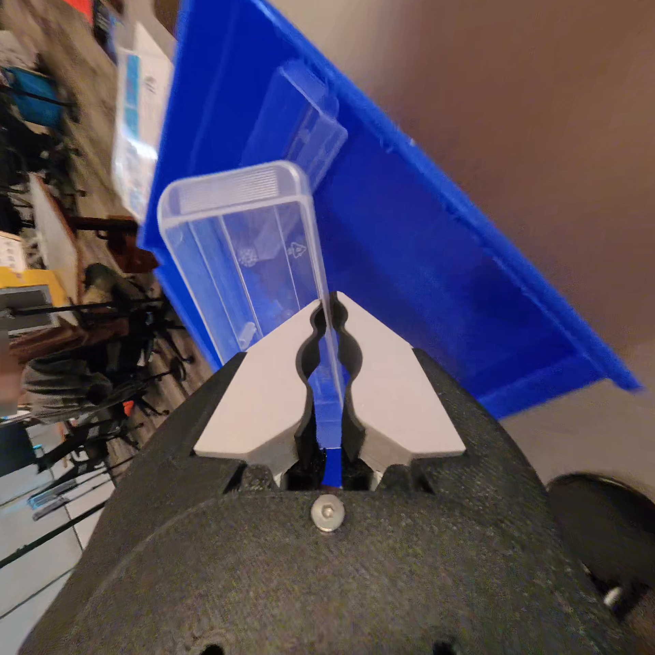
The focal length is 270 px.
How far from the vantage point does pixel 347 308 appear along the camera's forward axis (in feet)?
0.387

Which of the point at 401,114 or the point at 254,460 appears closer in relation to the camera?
the point at 254,460

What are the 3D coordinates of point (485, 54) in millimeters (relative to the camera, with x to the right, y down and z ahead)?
(94, -161, 163)

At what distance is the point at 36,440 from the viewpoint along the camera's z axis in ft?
14.448

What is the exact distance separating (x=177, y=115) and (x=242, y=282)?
14.7cm

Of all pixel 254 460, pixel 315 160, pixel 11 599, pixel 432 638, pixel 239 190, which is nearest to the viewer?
pixel 432 638

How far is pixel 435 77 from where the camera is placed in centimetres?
18.0

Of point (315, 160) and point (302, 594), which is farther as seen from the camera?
point (315, 160)

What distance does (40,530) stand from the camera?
4.631 m

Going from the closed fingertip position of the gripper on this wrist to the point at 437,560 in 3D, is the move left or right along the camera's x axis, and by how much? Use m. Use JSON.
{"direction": "right", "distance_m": 0.018}

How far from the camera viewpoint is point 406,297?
0.223 metres

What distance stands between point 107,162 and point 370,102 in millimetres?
3420

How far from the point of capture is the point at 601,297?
157 millimetres

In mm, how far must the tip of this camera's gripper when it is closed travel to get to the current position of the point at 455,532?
119

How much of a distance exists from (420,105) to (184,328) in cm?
247.7

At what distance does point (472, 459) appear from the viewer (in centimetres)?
6.2

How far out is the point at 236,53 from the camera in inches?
7.20

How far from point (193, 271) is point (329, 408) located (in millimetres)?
113

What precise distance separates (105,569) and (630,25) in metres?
0.271

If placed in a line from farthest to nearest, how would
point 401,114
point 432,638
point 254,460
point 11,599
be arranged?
point 11,599
point 401,114
point 254,460
point 432,638

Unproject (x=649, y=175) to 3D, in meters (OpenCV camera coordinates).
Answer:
(0.161, -0.076, 0.137)

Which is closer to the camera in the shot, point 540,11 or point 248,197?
point 248,197

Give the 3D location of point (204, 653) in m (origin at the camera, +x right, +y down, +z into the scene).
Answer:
(-0.017, 0.044, 0.037)

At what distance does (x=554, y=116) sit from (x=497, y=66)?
4.6 cm

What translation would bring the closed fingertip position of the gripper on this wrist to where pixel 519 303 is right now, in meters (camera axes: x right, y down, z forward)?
(0.124, 0.001, 0.026)

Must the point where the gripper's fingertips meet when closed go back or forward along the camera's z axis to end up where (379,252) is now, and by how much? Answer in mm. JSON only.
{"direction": "forward", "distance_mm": 75}

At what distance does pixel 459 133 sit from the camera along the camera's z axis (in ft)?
0.588
